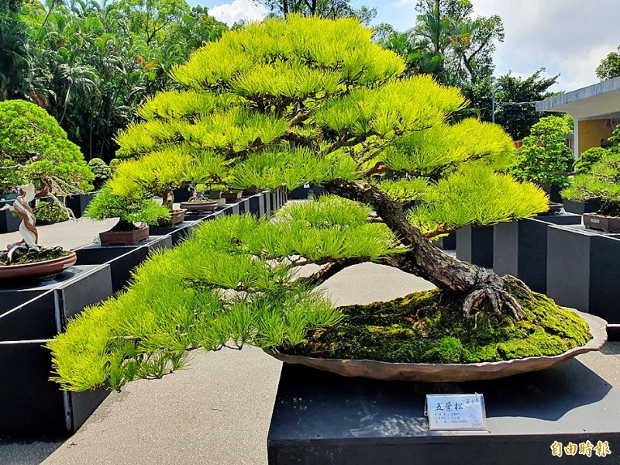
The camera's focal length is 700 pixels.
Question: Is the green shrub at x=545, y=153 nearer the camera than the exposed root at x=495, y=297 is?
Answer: Nope.

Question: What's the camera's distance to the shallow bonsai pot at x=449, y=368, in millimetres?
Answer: That's 1685 mm.

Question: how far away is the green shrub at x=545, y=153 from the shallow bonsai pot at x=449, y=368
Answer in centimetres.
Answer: Straight line: 321.0 cm.

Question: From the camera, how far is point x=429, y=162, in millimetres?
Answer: I'd estimate 1712 mm.

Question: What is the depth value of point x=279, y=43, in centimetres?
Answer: Close to 171.9 cm.

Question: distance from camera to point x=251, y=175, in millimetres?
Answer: Somewhere near 1615 mm.

